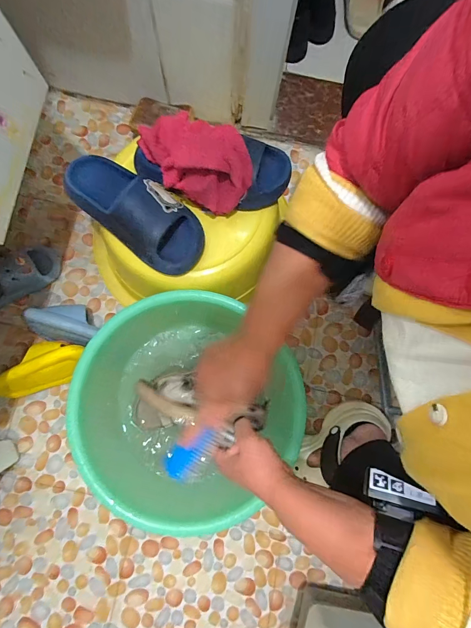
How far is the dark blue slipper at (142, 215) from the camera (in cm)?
52.5
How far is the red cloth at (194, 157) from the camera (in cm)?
52.2
